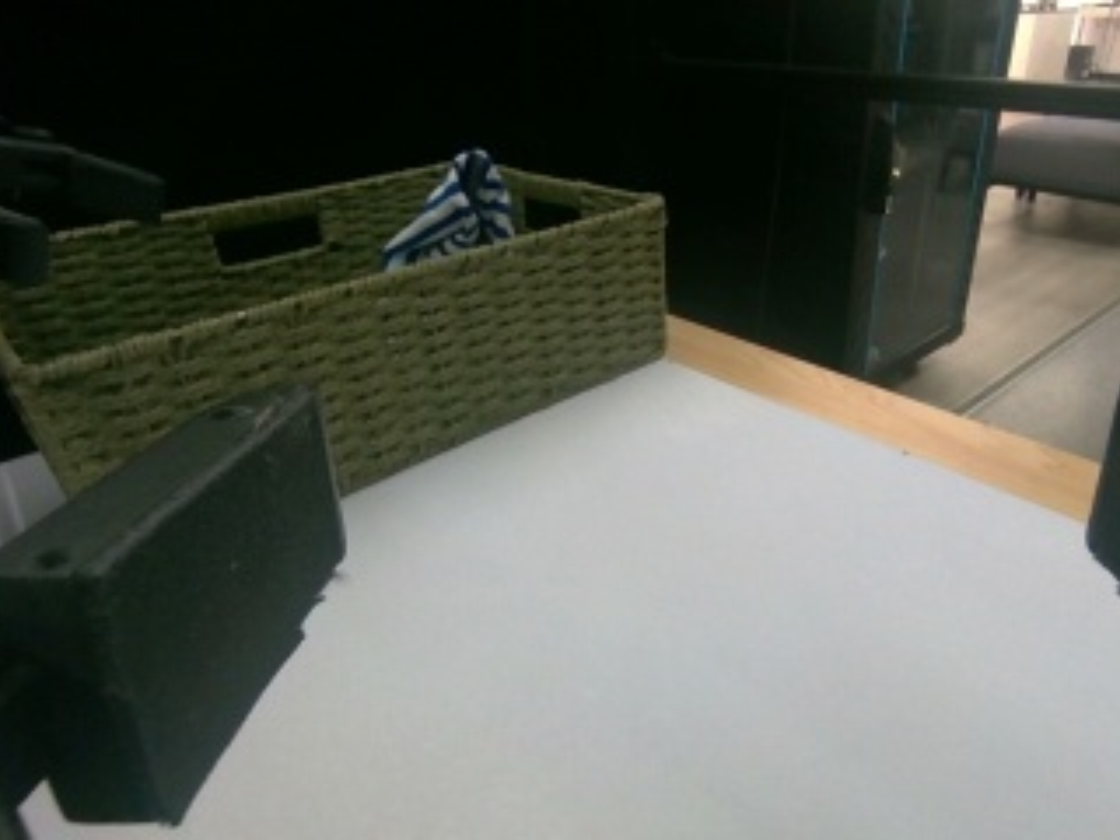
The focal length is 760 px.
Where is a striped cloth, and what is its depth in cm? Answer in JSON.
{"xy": [453, 208], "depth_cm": 54.4}
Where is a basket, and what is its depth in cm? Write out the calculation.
Pixel: (449, 334)
Opposite edges: (11, 396), (662, 280)
Apparent size = √((662 − 11)² + (396 − 280)²) = 661 px
Actual size ≈ 36.6 cm
Distance from the camera = focal length × actual size ÷ apparent size = 760 × 36.6 ÷ 661 = 42.1 cm
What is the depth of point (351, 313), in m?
0.400
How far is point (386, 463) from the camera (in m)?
0.441
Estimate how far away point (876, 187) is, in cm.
153.8
